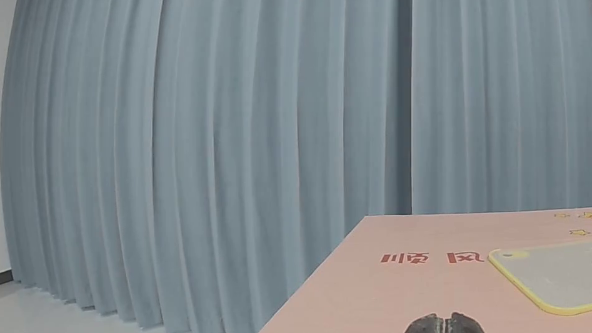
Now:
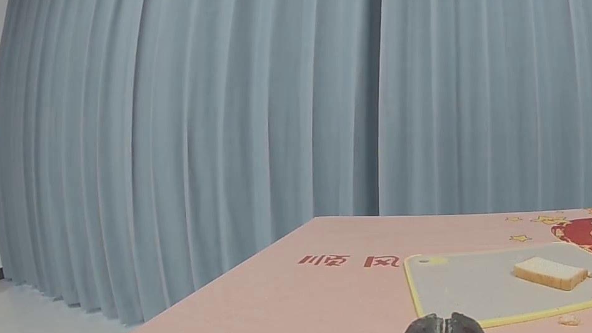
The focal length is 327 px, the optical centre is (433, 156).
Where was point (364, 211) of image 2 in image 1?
[402, 210]
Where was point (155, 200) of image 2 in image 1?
[178, 201]
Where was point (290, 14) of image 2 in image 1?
[318, 14]
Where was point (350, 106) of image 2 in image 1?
[382, 106]
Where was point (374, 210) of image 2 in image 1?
[410, 209]
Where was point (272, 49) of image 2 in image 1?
[301, 49]
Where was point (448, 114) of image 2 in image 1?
[478, 114]
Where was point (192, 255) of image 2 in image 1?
[217, 256]
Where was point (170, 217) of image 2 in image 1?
[193, 218]
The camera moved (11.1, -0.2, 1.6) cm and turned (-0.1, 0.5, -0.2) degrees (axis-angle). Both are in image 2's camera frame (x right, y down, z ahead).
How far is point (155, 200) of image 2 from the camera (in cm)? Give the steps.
Match in image 1: (178, 201)
Lens distortion: too large to triangulate
Depth ≈ 123.6 cm
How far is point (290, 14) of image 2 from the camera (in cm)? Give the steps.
Match in image 1: (318, 14)
Lens distortion: too large to triangulate
Depth ≈ 123.4 cm
